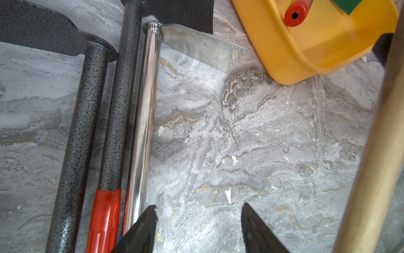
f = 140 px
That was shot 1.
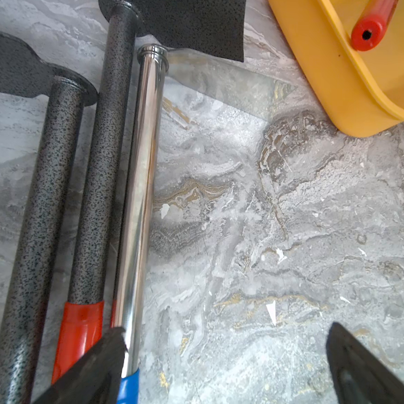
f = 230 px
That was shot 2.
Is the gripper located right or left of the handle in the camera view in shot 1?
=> right
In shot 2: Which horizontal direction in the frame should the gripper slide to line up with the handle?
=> right
